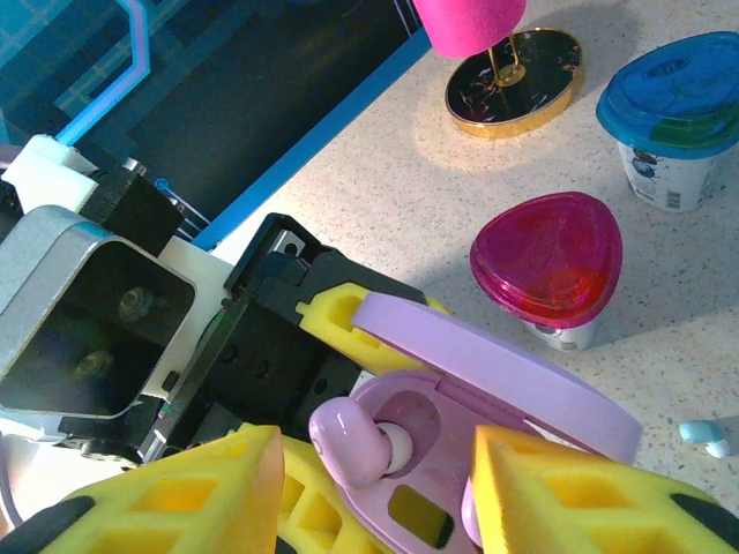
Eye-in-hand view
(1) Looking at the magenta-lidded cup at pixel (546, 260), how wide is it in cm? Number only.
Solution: 9.1
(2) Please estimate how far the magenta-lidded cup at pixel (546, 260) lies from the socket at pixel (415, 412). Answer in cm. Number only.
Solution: 22.1
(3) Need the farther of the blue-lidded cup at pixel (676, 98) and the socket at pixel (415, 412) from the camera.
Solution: blue-lidded cup
